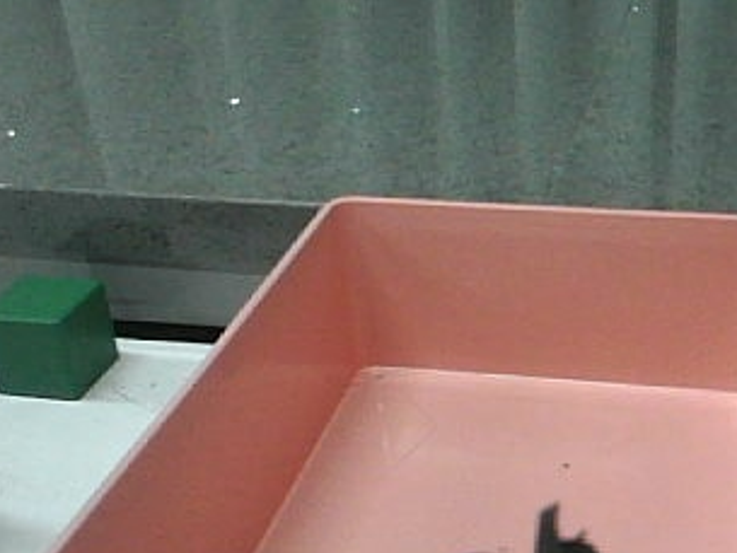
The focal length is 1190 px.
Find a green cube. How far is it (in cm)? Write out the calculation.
Position in the image: (49, 344)
Opposite edges: (48, 276), (48, 397)
Size in the image = 397 − 276 = 121 px
Actual size ≈ 6.7 cm
Distance from the camera = focal length × actual size ÷ size in the image = 1190 × 6.7 ÷ 121 = 65.9 cm
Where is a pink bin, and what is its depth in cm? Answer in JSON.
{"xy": [443, 370], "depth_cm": 65.2}
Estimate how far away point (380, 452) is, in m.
0.59
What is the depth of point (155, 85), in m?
0.82
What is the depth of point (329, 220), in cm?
60.5
